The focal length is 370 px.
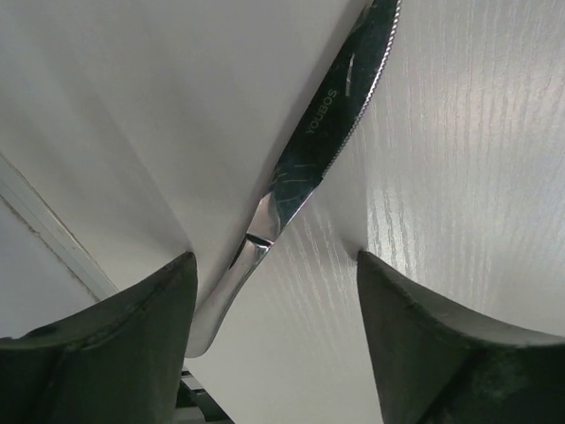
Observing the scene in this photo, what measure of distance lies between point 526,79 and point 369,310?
3.31 inches

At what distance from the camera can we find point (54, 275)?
22.9cm

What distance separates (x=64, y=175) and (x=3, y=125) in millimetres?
22

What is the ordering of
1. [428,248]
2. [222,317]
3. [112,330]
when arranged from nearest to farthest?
[112,330], [428,248], [222,317]

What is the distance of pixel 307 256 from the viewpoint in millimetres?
149

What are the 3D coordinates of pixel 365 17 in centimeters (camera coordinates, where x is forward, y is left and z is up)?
(9.0, -2.0, 4.8)

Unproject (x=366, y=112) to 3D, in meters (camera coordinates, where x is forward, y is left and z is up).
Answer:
(0.108, -0.025, 0.029)

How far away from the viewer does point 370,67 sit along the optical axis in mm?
98

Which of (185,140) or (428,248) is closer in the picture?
(185,140)

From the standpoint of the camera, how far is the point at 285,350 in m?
0.199

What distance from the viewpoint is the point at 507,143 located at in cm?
11.4

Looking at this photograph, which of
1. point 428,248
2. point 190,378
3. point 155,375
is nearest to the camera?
point 155,375

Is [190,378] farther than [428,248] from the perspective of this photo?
Yes

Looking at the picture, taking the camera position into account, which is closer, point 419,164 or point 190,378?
point 419,164

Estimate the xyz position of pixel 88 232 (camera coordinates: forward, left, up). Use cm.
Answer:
(14.1, 7.5, -0.8)

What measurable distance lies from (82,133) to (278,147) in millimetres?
61

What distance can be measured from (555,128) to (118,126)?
0.433 ft

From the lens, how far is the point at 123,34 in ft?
0.309

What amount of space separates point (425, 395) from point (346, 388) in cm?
16.8

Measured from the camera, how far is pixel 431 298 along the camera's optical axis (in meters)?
0.095

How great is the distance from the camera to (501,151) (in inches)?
4.59

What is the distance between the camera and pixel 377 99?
10.5cm

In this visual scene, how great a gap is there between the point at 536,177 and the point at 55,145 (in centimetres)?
15.7
